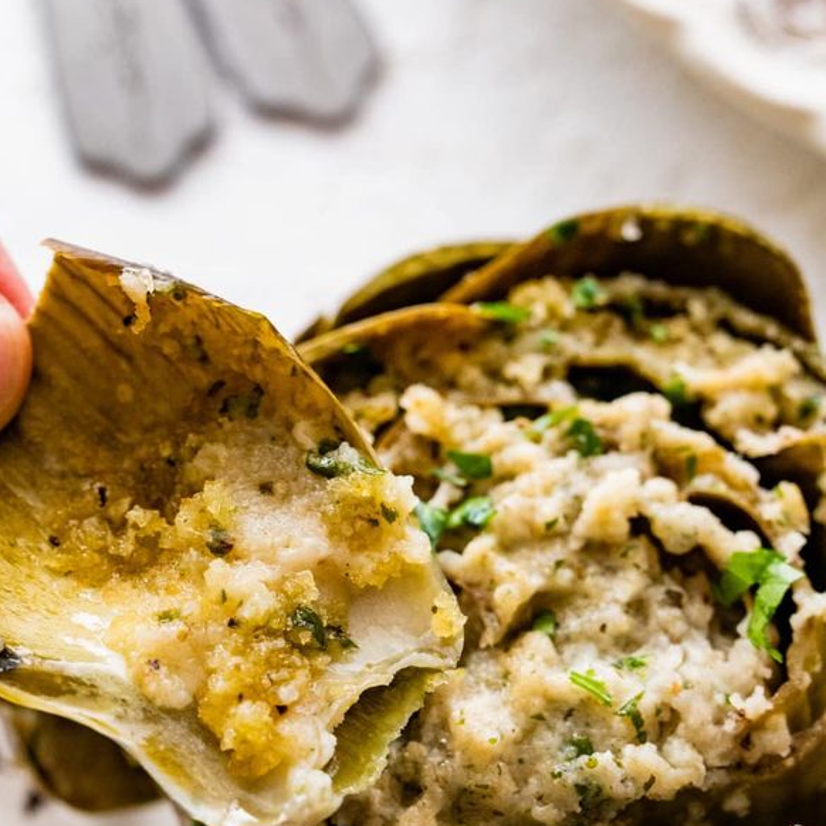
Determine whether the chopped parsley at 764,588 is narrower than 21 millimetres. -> yep
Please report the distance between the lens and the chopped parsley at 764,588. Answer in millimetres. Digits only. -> 260
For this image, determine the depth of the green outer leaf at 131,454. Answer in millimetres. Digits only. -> 256
